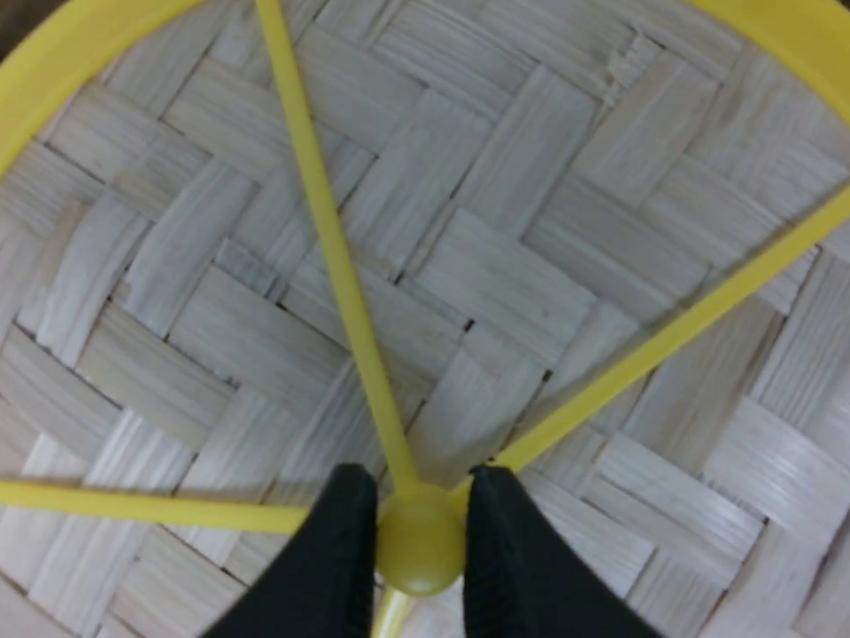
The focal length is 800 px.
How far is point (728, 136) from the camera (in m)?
0.14
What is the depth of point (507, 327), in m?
0.14
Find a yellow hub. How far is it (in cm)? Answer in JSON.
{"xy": [422, 524], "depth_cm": 12.0}
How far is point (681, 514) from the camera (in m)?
0.14
